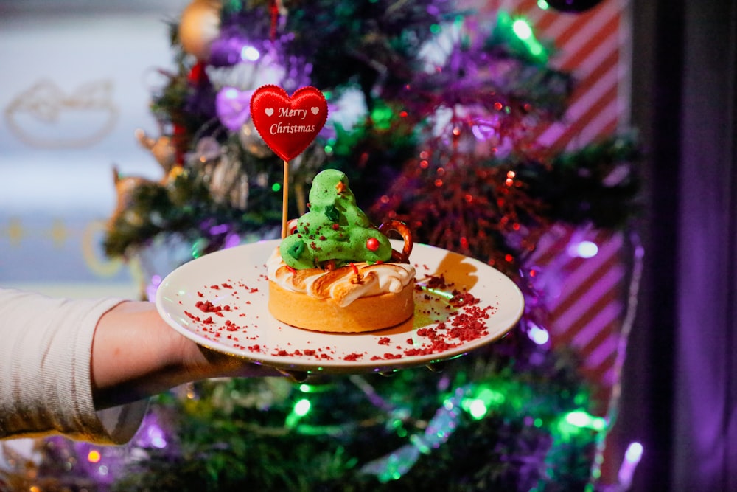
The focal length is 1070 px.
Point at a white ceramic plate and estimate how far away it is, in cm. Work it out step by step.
Position in the image: (336, 349)
Edges: (159, 310), (519, 316)
Size in pixels = √((519 - 159)² + (316 - 310)²) = 360 px
True size ≈ 20.2 cm
Distance from the camera = focal length · true size / size in pixels = 1070 · 20.2 / 360 = 60.0 cm
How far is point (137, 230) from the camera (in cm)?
81.3
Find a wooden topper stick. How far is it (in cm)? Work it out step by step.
Position in the image: (285, 201)
Edges: (283, 238), (287, 161)
Size in pixels = √((287 - 283)² + (238 - 161)²) = 77 px
True size ≈ 4.5 cm
Distance from the camera = focal length · true size / size in pixels = 1070 · 4.5 / 77 = 62.5 cm
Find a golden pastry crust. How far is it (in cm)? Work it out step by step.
Position in the image: (342, 314)
Edges: (270, 310), (413, 311)
Size in pixels = √((413 - 270)² + (311 - 310)²) = 143 px
True size ≈ 8.0 cm
Distance from the camera = focal length · true size / size in pixels = 1070 · 8.0 / 143 = 59.9 cm
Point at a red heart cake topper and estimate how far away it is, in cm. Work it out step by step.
Position in the image: (288, 118)
Edges: (250, 113), (324, 122)
Size in pixels = √((324 - 250)² + (122 - 113)²) = 75 px
True size ≈ 4.3 cm
Distance from the camera = focal length · true size / size in pixels = 1070 · 4.3 / 75 = 61.3 cm
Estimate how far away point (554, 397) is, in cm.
91.5
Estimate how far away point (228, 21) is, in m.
0.79
